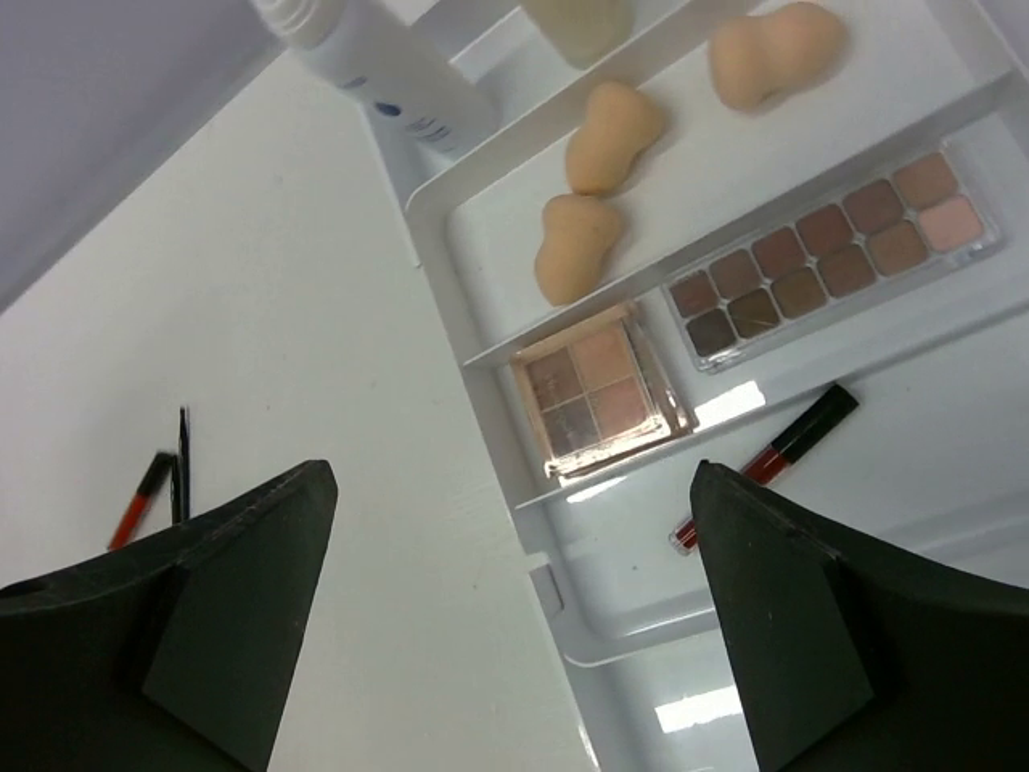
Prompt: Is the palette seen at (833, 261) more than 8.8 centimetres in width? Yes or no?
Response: no

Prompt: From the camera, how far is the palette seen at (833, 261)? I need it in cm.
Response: 27.6 centimetres

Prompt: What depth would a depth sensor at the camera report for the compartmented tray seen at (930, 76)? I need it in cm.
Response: 26.8 centimetres

